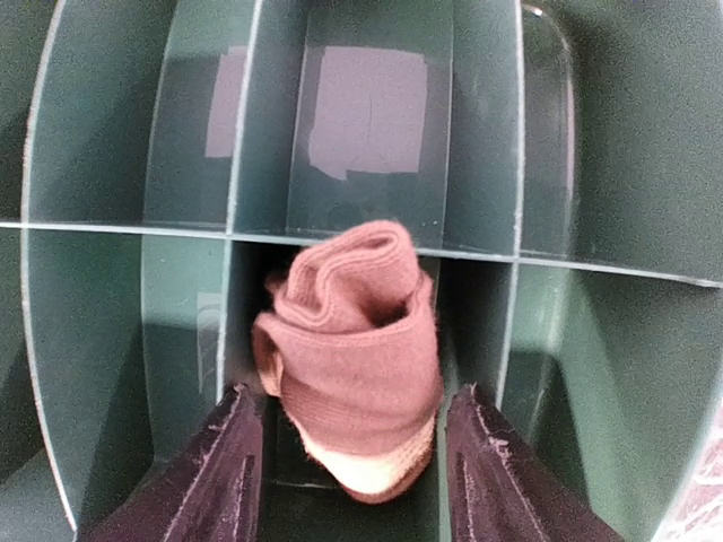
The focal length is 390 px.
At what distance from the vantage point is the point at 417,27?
0.428ft

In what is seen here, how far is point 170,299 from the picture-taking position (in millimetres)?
143

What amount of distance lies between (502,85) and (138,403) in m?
0.171

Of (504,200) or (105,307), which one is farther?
(105,307)

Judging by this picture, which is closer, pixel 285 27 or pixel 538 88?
pixel 285 27

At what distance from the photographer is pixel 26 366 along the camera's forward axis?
12.8cm

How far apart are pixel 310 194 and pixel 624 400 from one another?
13.0 cm

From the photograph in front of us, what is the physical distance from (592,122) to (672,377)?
99 mm

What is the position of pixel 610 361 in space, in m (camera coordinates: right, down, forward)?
(0.089, 0.031, 0.110)

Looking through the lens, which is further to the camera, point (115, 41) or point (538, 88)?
point (538, 88)

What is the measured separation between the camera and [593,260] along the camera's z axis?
0.416 ft

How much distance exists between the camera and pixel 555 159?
13.7 centimetres

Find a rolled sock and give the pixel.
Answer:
(356,339)

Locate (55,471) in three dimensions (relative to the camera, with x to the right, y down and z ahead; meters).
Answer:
(-0.090, 0.061, 0.083)

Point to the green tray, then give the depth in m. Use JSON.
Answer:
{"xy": [102, 339], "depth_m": 0.115}

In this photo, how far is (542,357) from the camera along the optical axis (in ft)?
0.479

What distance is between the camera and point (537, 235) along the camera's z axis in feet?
0.460

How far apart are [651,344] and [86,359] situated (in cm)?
17.8

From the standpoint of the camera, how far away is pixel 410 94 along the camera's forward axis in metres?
0.134
